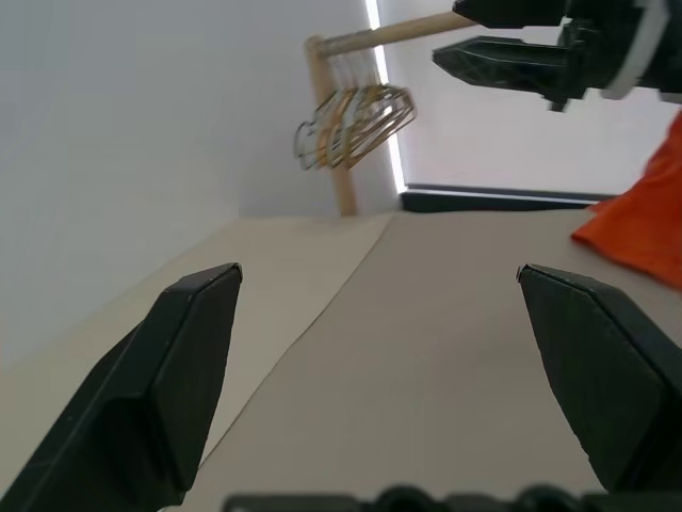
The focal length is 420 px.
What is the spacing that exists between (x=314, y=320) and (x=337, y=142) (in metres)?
0.375

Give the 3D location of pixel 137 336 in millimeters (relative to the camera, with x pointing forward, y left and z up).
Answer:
(68, 33, -13)

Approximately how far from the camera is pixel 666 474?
0.063 meters

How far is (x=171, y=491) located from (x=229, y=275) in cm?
4.3

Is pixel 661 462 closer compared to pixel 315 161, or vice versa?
pixel 661 462

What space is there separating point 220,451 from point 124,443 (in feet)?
1.259

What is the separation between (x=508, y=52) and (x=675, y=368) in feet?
0.765

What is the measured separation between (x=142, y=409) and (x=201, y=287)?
0.085 ft

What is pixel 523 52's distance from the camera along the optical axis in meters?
0.244

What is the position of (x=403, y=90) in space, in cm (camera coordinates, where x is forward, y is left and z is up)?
(85.2, -12.9, 33.2)

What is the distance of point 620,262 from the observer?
0.550m

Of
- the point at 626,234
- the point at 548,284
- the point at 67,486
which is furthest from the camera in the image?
the point at 626,234

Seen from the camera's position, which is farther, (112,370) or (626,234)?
(626,234)

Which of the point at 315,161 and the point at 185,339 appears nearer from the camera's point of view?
the point at 185,339

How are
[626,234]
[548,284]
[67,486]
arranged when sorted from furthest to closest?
1. [626,234]
2. [548,284]
3. [67,486]

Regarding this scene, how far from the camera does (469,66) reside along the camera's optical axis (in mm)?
254

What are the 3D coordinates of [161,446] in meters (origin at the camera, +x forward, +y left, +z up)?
(0.065, 0.027, -0.030)

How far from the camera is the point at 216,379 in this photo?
0.280ft

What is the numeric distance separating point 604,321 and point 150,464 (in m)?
0.080

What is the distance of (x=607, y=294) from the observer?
3.03 inches

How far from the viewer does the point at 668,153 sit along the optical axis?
563mm

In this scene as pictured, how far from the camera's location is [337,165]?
76.8cm

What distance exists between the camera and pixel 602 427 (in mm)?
74
